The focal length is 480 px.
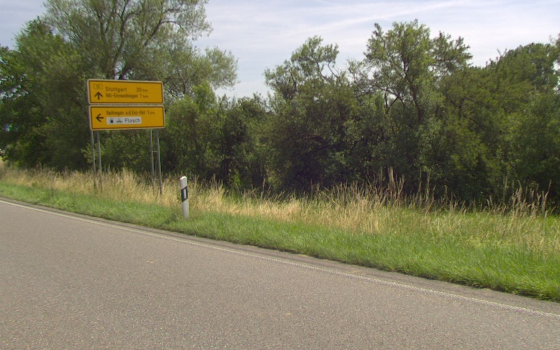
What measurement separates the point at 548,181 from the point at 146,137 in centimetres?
1925

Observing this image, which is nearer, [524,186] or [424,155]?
[524,186]

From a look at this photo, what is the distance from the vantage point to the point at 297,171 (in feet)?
64.6

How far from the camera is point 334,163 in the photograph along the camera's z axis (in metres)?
18.2

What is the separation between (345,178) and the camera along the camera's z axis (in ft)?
62.2

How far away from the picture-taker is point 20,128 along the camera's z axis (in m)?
42.2

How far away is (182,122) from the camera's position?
870 inches

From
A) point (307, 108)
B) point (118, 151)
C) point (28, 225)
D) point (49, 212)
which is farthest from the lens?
point (118, 151)

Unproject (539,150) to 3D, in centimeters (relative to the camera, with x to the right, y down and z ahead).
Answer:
(808, -73, 1466)

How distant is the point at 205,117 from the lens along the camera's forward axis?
71.1ft

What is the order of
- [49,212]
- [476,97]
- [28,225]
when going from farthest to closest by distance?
[476,97] → [49,212] → [28,225]

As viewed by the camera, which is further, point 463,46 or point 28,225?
point 463,46

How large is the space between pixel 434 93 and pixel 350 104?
3.19 metres

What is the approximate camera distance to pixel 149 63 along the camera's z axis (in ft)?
102

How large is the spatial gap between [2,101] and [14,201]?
33.6 meters

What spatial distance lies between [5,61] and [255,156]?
29.6 m

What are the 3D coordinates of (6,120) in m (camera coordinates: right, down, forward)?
(-23.25, -4.53, 41.98)

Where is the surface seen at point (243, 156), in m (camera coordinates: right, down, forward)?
(-1.67, -0.84, 22.48)

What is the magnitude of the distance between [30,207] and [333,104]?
10.3 meters

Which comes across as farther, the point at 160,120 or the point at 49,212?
the point at 160,120

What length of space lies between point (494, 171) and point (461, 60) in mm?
5738

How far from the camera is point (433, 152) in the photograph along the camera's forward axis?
17399 millimetres

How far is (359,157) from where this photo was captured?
18819 mm
